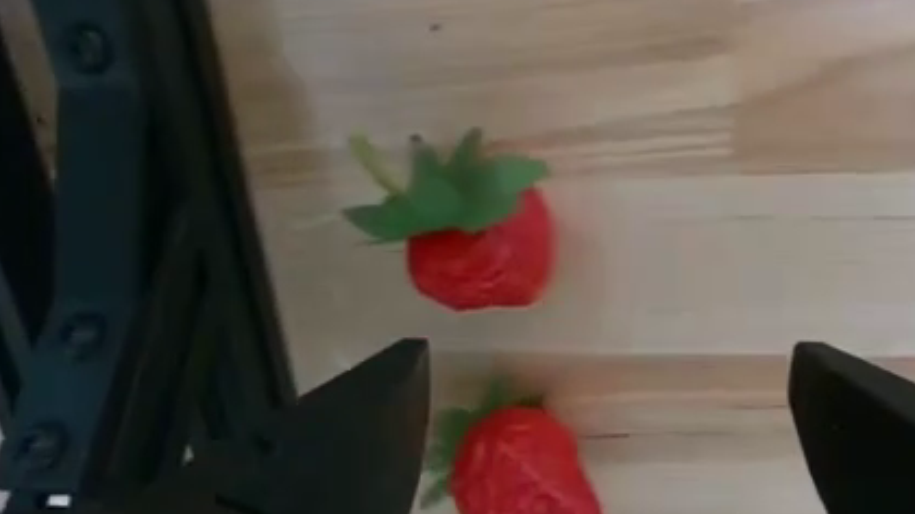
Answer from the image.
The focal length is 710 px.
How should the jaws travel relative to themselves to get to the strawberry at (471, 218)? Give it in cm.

Estimate: 2.6 centimetres to the left, 1.0 centimetres up and 4.4 centimetres forward.

